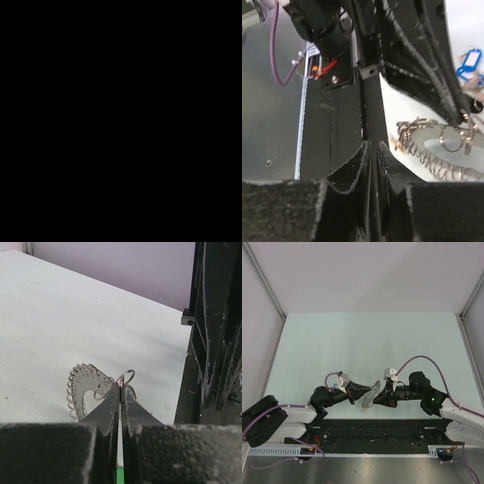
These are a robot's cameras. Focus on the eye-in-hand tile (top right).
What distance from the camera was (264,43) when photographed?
0.59 m

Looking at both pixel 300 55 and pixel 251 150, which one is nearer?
pixel 251 150

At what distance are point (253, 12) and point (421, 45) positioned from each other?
76.3 centimetres

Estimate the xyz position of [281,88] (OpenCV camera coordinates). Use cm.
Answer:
(-18.4, -7.5, 47.9)

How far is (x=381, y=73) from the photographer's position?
194 millimetres

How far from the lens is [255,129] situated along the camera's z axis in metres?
0.45

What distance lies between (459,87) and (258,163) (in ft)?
1.29

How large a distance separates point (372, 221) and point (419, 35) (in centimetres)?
25.1

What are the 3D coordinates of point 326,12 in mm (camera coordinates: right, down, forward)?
(-44, -133, 254)

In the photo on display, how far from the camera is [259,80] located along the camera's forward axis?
0.53 meters

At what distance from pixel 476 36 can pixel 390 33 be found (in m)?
0.28

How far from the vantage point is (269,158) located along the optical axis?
1.321ft

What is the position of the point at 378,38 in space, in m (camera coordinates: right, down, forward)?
(0.013, -0.066, 0.163)

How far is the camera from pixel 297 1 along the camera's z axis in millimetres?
268

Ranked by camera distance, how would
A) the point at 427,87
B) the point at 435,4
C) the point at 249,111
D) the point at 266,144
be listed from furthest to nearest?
the point at 249,111, the point at 266,144, the point at 427,87, the point at 435,4

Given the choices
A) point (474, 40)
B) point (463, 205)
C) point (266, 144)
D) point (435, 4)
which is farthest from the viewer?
point (266, 144)

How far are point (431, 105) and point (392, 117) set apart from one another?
0.607 feet

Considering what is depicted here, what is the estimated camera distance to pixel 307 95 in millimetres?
434

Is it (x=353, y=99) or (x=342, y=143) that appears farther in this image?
(x=353, y=99)

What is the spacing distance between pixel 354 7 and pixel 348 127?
0.23m

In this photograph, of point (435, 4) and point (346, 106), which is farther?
point (346, 106)

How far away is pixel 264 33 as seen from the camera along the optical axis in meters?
0.62

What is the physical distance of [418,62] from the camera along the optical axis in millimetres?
147
